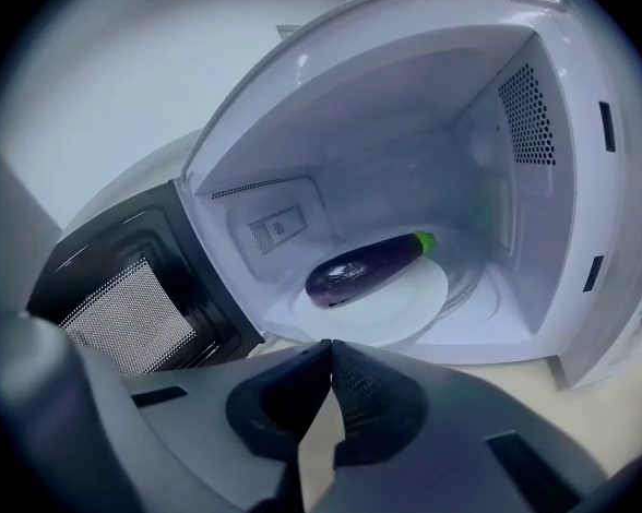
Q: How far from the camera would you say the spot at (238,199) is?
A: About 8.0 in
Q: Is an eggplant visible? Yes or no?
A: Yes
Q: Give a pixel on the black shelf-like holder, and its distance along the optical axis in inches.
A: Not in this picture
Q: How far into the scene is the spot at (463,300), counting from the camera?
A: About 4.6 in
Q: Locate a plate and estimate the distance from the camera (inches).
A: (411,307), 5.5 in
